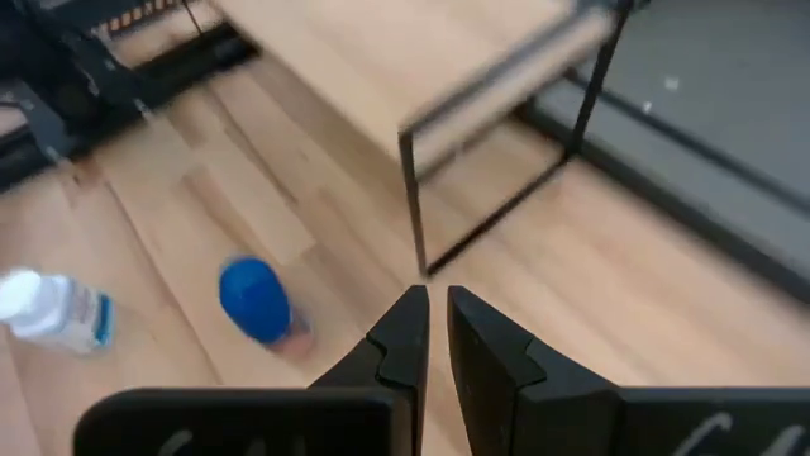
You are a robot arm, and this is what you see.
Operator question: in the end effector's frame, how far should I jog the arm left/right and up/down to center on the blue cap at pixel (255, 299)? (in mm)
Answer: The sideways and vertical offset from the gripper's axis to the blue cap at pixel (255, 299) is 110 mm to the left and 82 mm down.
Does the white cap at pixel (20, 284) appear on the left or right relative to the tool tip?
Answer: For the white cap at pixel (20, 284), it's left.
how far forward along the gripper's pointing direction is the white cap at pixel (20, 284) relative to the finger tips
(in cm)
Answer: 17.7 cm.
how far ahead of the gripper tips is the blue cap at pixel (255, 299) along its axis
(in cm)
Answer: 14.2 cm ahead.
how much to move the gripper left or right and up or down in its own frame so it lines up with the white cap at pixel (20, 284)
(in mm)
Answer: It's 300 mm to the left and 90 mm down.
